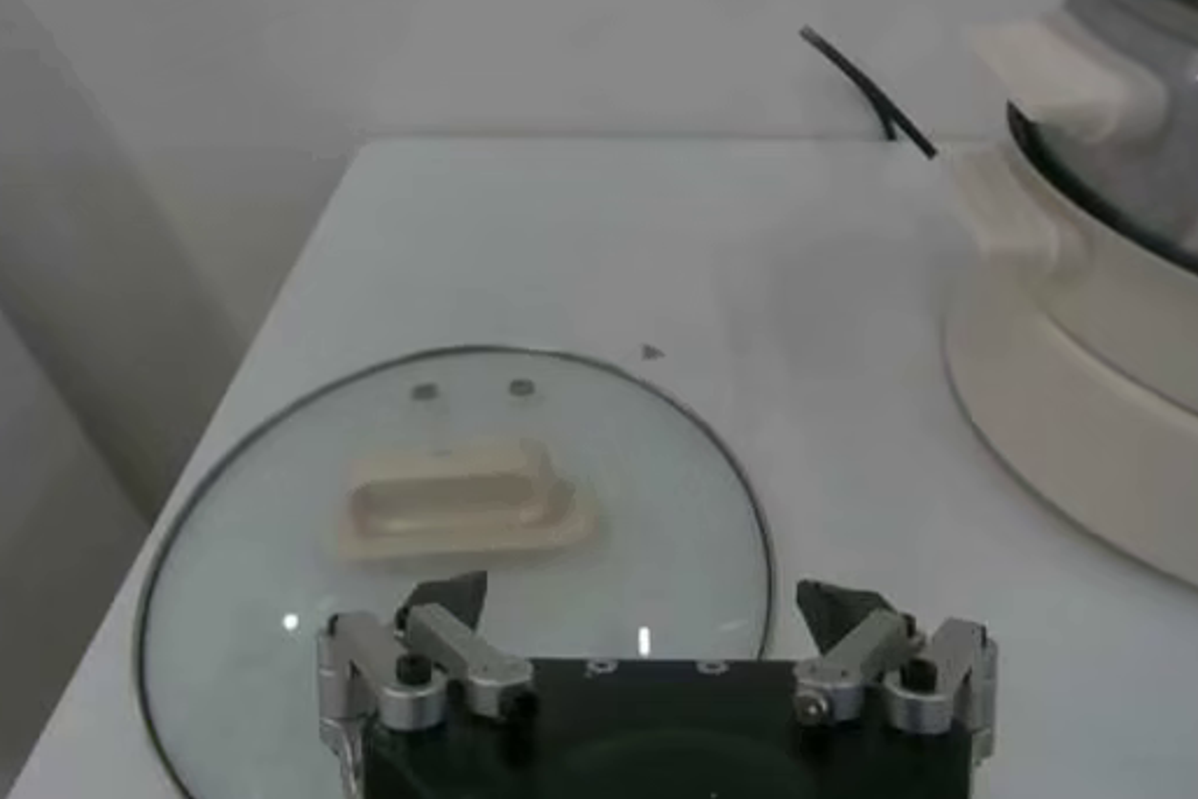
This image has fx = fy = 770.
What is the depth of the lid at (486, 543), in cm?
34.9
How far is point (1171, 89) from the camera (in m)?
0.264
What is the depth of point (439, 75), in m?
0.614
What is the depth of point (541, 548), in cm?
35.8
